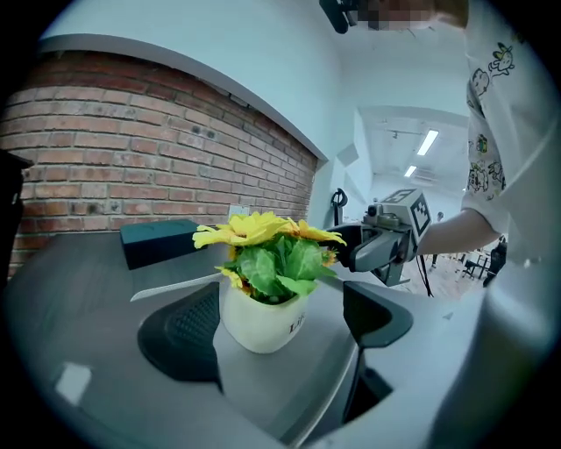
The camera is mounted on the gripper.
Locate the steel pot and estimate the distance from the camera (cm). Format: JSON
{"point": null, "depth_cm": null}
Point to a pot, then give the depth in cm. Format: JSON
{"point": [259, 323], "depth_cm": 11.8}
How far from the camera would you say point column 396, row 225 is? In cm, please. Format: JSON
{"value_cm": 15.9}
From where this photo was taken, how far away is point column 251, row 338? In cm, please. Format: JSON
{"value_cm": 12.5}
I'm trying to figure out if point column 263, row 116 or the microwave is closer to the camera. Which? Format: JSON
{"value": null}
